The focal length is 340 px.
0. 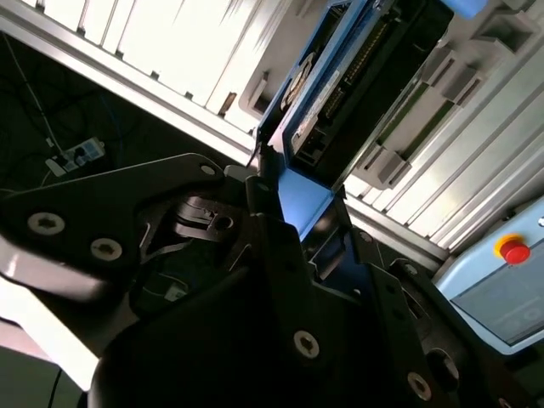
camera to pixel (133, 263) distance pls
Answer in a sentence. The depth is 6.8 centimeters.
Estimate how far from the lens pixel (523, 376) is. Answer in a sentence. It's roughly 188.5 centimeters from the lens.
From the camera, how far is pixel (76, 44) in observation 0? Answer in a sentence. The depth is 33.8 centimeters.
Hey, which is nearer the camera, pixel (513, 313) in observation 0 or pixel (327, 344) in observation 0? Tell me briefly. Pixel (327, 344) in observation 0, by the look of it.
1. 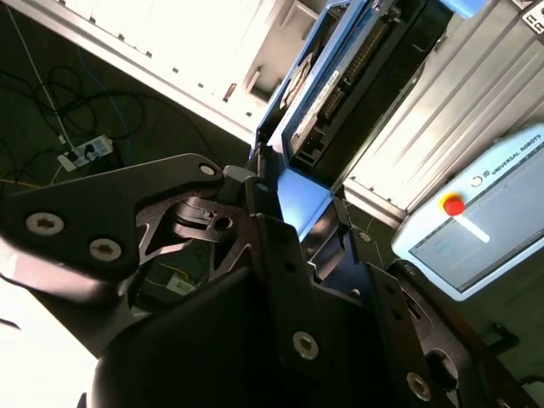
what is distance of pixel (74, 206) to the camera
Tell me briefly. About 7.2 centimeters from the camera.
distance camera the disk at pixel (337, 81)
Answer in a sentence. The camera is 12.7 centimeters from the disk at pixel (337, 81).
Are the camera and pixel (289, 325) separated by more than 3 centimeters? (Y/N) Y
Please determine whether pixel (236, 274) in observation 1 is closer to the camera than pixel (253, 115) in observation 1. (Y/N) Y
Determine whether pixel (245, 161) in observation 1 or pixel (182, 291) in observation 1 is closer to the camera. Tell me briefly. Pixel (245, 161) in observation 1.
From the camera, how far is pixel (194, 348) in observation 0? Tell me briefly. 6.2 centimeters.
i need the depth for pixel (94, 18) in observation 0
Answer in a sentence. That's 32.7 centimeters.
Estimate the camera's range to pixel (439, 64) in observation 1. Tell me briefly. Maybe 47.2 centimeters.
